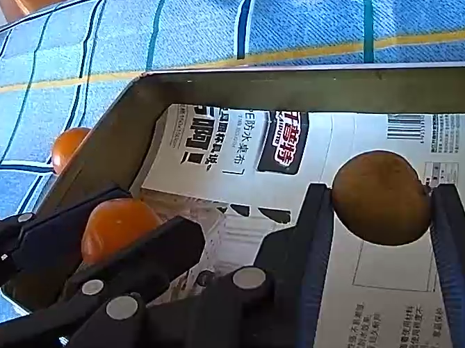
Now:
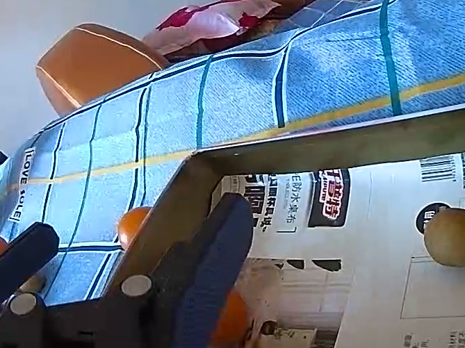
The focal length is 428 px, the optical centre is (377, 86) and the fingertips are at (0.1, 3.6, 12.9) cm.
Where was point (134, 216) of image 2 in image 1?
[71, 137]
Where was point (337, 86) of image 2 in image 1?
[307, 23]
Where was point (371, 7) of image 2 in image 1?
out of view
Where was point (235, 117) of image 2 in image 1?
[192, 41]
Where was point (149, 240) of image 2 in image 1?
[85, 165]
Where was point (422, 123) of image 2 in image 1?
[398, 75]
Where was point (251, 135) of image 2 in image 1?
[207, 62]
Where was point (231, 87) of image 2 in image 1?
[192, 8]
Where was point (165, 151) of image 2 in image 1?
[111, 69]
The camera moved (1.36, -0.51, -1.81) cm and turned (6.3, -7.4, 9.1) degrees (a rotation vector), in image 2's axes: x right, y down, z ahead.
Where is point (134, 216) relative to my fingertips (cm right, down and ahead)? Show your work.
Same point in image 1: (71, 137)
Lens distortion: too large to triangulate
Depth by eye ~ 25.1 cm
Right of the camera ~ -16.8 cm
Down from the camera ~ 9.0 cm
Offset = (right, down, depth) - fingertips = (-16.8, 9.0, 25.1) - (0.1, 3.6, 12.9) = (-16.9, 5.4, 12.2) cm
Would the fingertips close on that exact spot? no
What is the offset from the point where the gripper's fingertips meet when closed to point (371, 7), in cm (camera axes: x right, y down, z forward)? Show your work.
Same point in image 1: out of view, so can't triangulate
Depth by eye ~ 30.2 cm
Right of the camera = (x - centre x) * depth / focal length = (371 - 377) * 30.2 / 428 = -0.4 cm
Down from the camera = (y - centre y) * depth / focal length = (7 - 86) * 30.2 / 428 = -5.6 cm
Offset = (right, down, depth) - fingertips = (-0.4, -5.6, 30.2) - (0.1, 3.6, 12.9) = (-0.5, -9.2, 17.3) cm
Would the fingertips close on that exact spot? no
